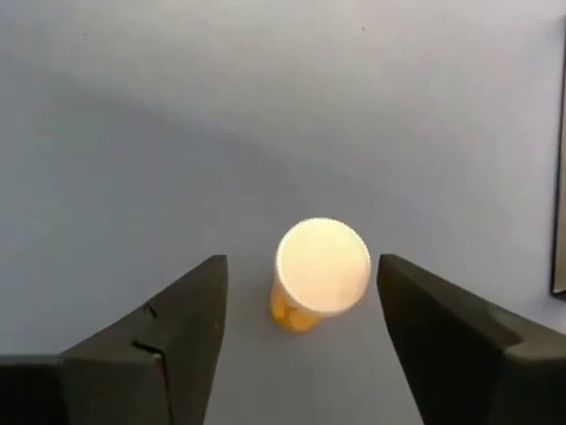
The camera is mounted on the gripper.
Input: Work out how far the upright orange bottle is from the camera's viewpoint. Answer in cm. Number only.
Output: 10.2
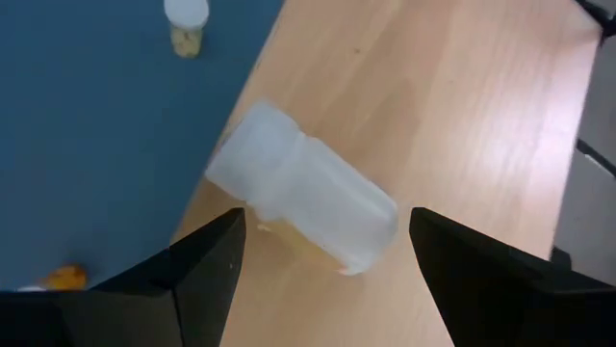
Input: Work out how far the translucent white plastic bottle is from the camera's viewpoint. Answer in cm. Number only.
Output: 10.4
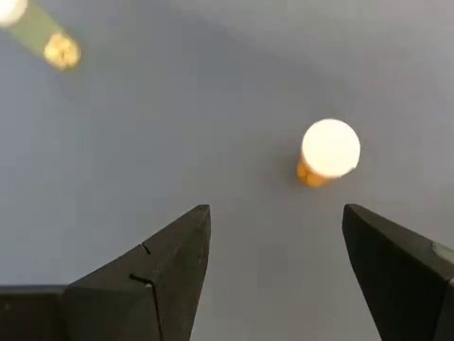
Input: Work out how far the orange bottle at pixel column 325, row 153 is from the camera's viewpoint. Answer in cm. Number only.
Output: 14.2
